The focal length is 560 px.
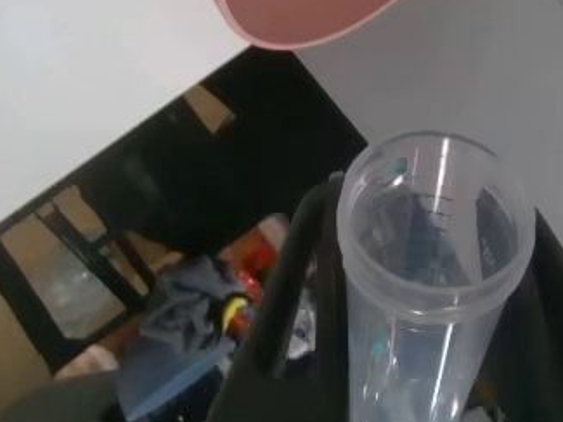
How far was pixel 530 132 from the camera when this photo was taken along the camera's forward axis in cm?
44.6

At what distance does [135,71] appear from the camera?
336mm

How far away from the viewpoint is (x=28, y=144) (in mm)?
335

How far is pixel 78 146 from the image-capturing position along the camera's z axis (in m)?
0.366

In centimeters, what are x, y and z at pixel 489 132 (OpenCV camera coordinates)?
(18.1, -6.9, 47.0)

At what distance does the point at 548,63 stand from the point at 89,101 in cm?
32.2

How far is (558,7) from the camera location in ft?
1.231

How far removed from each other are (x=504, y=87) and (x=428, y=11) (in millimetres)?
94

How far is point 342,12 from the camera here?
27.3 centimetres

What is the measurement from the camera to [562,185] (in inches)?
17.42

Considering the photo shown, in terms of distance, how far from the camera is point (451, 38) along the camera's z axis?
466mm

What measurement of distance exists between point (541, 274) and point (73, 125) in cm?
30.6

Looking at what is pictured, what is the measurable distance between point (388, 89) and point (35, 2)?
346 mm

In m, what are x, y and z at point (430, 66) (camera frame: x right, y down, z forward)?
(0.133, -0.129, 0.492)

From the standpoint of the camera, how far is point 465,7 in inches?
17.53

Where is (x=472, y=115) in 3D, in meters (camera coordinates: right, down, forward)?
(0.167, -0.084, 0.475)

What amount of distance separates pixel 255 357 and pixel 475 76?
17.18 inches
